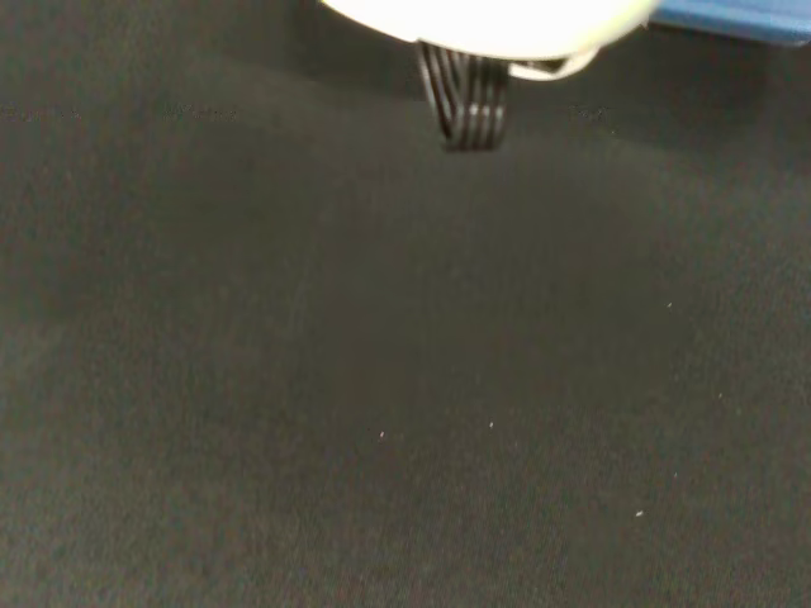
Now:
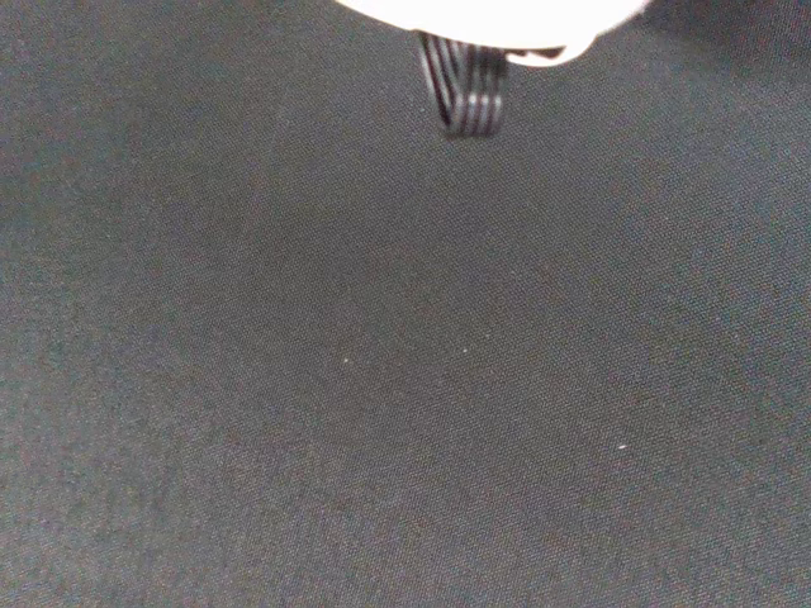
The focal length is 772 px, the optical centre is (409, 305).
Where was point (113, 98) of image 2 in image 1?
[175, 203]
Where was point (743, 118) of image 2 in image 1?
[734, 216]
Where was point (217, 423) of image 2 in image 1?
[264, 495]
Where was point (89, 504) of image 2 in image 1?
[144, 573]
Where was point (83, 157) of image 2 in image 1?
[147, 255]
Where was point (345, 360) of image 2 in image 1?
[381, 434]
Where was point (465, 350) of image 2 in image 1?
[492, 424]
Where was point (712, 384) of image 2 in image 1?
[719, 455]
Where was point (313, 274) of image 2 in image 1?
[352, 356]
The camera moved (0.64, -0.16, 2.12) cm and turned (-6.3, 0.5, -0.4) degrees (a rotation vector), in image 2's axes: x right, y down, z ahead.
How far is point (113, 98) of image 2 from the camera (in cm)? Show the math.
Match in image 1: (175, 203)
Lens distortion: small
With the camera's turn undone = (175, 203) rotated by (6.3, -0.5, 0.4) degrees = (164, 113)
Parallax in x = 164 − 113 = 51 px
Pixels from centre = 164 − 409 = -245 px
Depth = (focal length × move right − pixels from centre × move ahead) ÷ parallax = (772 × 0.64 − (-245) × 2.12) ÷ 51 = (494.08 − (-519.4)) ÷ 51 = 1013.48 ÷ 51 = 19.9 cm
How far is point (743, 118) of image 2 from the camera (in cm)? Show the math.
Match in image 1: (734, 216)
Lens distortion: small
With the camera's turn undone = (734, 216) rotated by (6.3, -0.5, 0.4) degrees = (733, 131)
Parallax in y = 131 − 118 = 13 px
Pixels from centre = 131 − 305 = -174 px
Depth = (focal length × move down − pixels from centre × move ahead) ÷ parallax = (772 × (-0.16) − (-174) × 2.12) ÷ 13 = (-123.52 − (-368.88)) ÷ 13 = 245.36 ÷ 13 = 18.9 cm
